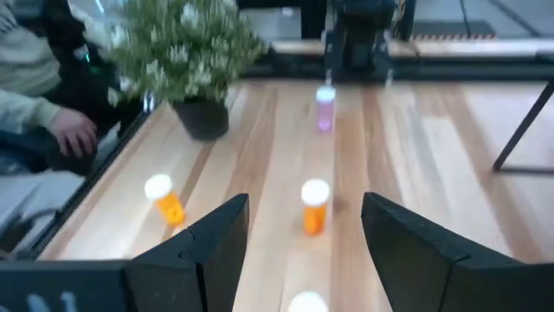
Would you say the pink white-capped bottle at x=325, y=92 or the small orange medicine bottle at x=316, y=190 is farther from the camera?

pink white-capped bottle

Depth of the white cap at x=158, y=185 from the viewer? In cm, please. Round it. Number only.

29

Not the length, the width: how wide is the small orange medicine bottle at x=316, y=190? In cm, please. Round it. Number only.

2

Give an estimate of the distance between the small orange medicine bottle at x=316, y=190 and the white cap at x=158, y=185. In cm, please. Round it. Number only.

16

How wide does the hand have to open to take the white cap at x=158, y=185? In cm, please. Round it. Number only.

3

